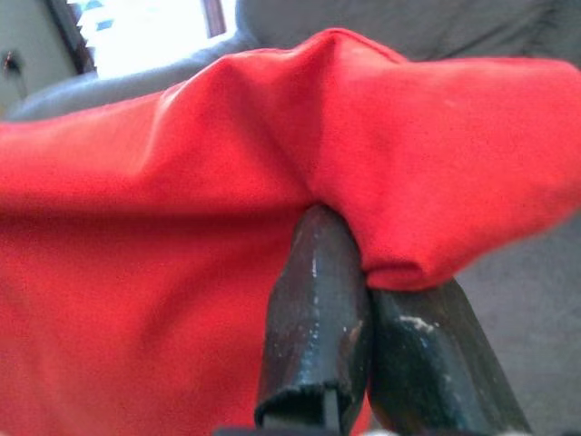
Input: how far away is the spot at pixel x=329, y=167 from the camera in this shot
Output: 2.9 inches
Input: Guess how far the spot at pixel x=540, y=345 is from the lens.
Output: 13.6 inches
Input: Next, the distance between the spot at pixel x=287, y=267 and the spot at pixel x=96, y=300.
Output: 2.8 inches
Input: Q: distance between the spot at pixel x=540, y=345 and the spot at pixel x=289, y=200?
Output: 14.8 inches
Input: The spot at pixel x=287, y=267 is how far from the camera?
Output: 2.7 inches
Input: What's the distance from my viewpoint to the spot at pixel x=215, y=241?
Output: 3.9 inches
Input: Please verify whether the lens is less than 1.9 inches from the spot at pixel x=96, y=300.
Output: no
